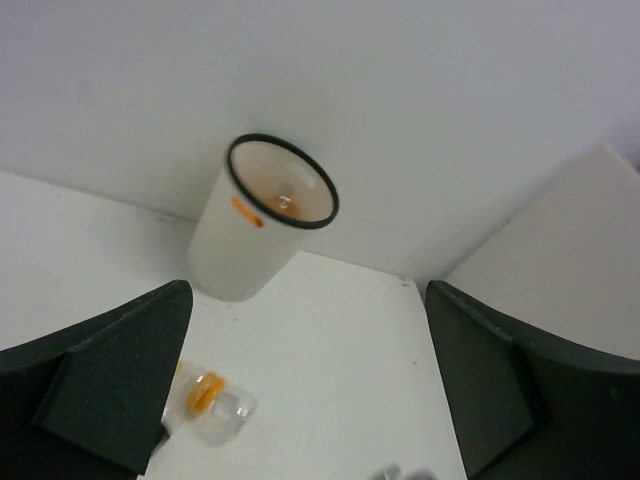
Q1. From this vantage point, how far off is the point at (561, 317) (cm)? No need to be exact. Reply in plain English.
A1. 76 cm or so.

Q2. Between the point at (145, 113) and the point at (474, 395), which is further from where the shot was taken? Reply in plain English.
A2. That would be the point at (145, 113).

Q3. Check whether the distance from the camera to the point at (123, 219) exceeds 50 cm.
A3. Yes.

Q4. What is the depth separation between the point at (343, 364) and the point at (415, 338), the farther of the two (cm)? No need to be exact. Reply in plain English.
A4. The gap is 17 cm.

